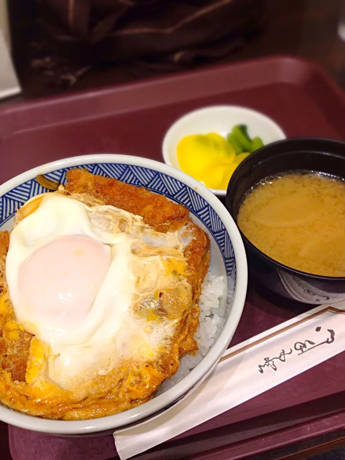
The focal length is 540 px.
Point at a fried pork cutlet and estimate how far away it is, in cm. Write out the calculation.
Position in the image: (129, 199)
Endpoints: (66, 174), (186, 221)
Apparent span = √((186 - 66)² + (221 - 174)²) = 129 px
Real span ≈ 7.7 cm
Distance = focal length · real span / apparent span = 540 · 7.7 / 129 = 32.2 cm
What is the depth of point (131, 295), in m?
0.290
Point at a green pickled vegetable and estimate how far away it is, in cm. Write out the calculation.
Position in the image: (243, 140)
Endpoints: (229, 132), (259, 148)
Apparent span = √((259 - 229)² + (148 - 132)²) = 34 px
Real span ≈ 2.7 cm
Distance = focal length · real span / apparent span = 540 · 2.7 / 34 = 42.9 cm
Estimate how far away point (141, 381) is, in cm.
27.6
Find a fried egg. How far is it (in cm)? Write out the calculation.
Position in the image: (90, 287)
Endpoints: (57, 192), (116, 364)
Apparent span = √((116 - 57)² + (364 - 192)²) = 182 px
Real span ≈ 9.9 cm
Distance = focal length · real span / apparent span = 540 · 9.9 / 182 = 29.4 cm
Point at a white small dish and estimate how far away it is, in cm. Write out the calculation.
Position in the image: (220, 126)
Endpoints: (164, 138), (274, 121)
Apparent span = √((274 - 164)² + (138 - 121)²) = 111 px
Real span ≈ 9.0 cm
Distance = focal length · real span / apparent span = 540 · 9.0 / 111 = 43.8 cm
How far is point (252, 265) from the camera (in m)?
0.321
